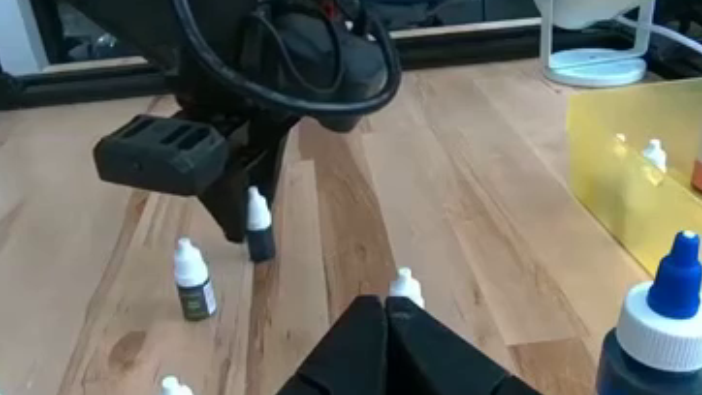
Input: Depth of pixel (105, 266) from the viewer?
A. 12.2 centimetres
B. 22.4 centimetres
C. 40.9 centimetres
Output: C
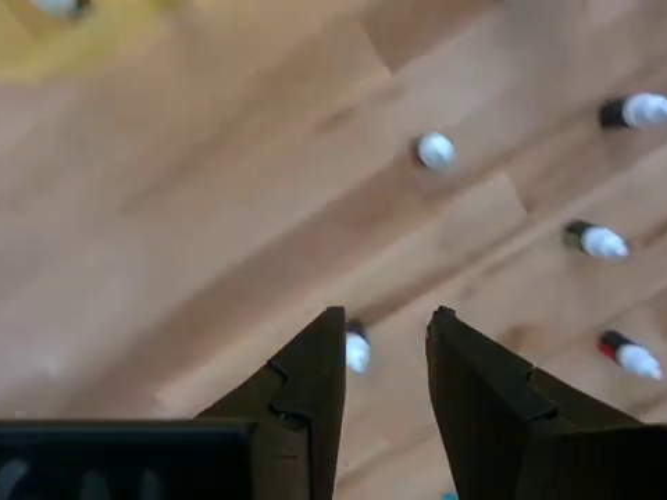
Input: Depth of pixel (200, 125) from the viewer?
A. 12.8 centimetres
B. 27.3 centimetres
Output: B
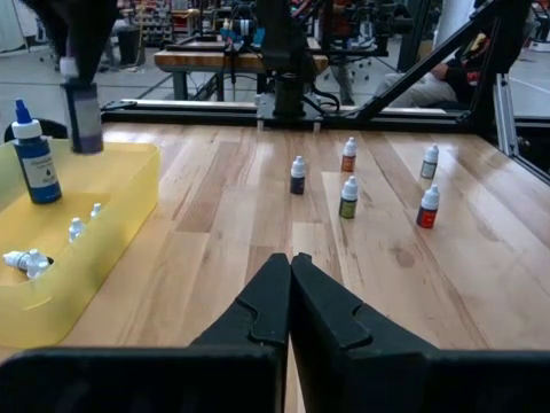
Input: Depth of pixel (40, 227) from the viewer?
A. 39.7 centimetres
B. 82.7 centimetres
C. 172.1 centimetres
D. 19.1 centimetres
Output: A
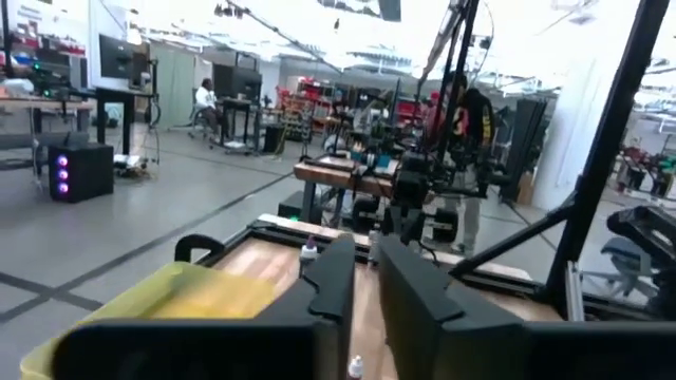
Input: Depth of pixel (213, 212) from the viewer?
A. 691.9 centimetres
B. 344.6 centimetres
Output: B
